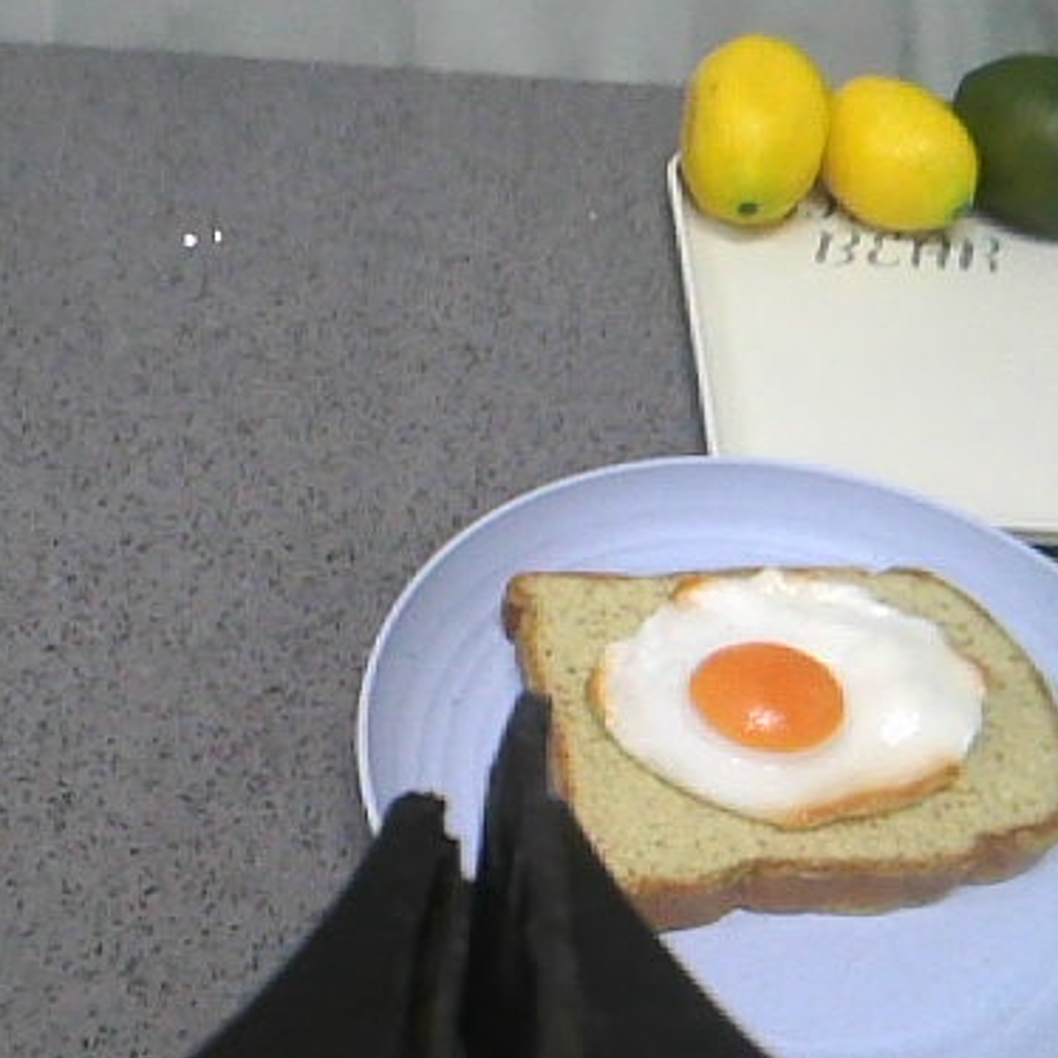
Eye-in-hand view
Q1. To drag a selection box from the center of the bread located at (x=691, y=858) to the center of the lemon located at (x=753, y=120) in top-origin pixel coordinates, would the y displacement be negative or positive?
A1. negative

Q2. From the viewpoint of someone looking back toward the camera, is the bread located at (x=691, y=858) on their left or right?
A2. left

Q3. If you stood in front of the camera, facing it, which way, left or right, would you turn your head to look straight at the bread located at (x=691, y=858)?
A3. left

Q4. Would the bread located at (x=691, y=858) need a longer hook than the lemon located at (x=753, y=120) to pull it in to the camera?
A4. no

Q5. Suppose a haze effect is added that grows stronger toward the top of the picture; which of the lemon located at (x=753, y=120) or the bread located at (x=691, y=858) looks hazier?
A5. the lemon

